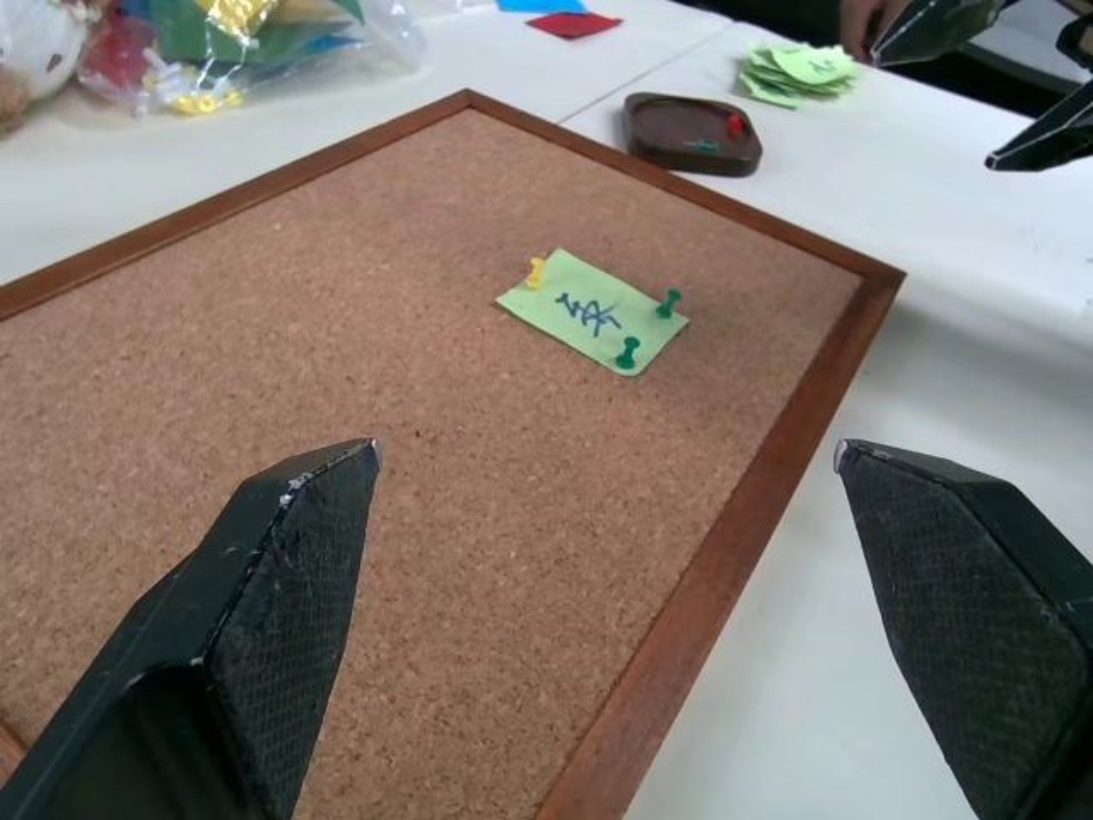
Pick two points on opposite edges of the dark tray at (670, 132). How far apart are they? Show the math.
True size ≈ 9.5 cm
Edges: (621, 125), (763, 146)
Apparent size = √((763 − 621)² + (146 − 125)²) = 144 px
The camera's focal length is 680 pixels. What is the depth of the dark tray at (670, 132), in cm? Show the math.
Distance from the camera = focal length × true size ÷ apparent size = 680 × 9.5 ÷ 144 = 44.9 cm
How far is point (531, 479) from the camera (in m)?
0.235
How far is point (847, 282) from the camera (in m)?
0.346
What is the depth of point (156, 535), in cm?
20.3
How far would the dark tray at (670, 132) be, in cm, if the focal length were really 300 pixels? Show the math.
Distance from the camera = focal length × true size ÷ apparent size = 300 × 9.5 ÷ 144 = 19.8 cm
